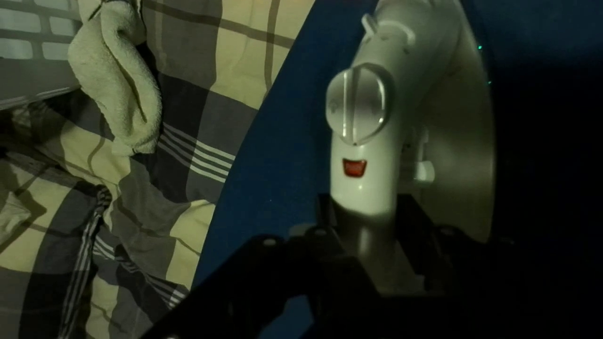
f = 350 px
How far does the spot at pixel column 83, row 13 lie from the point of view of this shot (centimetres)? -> I'd say 46.5cm.
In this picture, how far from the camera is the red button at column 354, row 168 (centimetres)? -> Roughly 14.6cm from the viewpoint.
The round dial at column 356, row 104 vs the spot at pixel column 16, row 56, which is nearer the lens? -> Should be the round dial at column 356, row 104.
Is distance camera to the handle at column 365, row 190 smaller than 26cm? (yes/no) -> yes
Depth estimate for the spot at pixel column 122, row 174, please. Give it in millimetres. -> About 499mm from the camera.
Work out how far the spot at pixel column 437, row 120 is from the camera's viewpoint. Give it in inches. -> About 7.2in.
